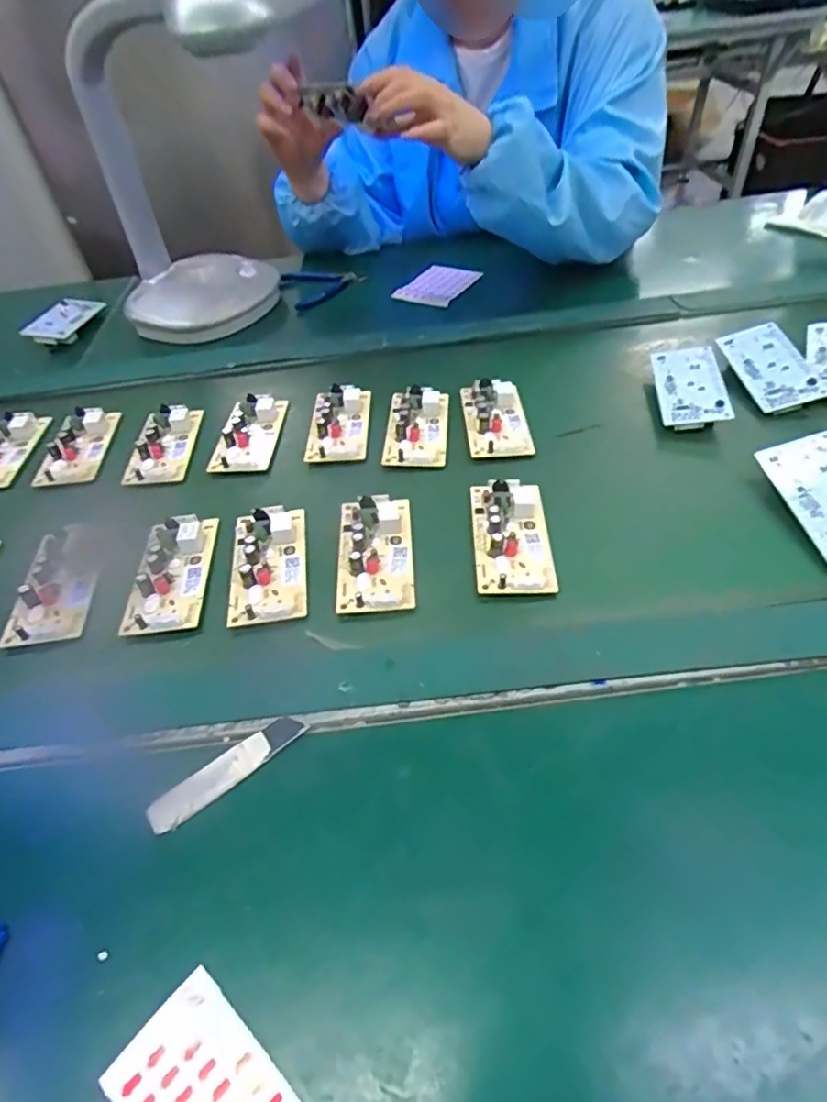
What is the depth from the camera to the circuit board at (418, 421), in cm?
54.8
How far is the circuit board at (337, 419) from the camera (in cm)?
56.3
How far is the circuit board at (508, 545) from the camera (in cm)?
44.4
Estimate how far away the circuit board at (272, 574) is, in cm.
44.3
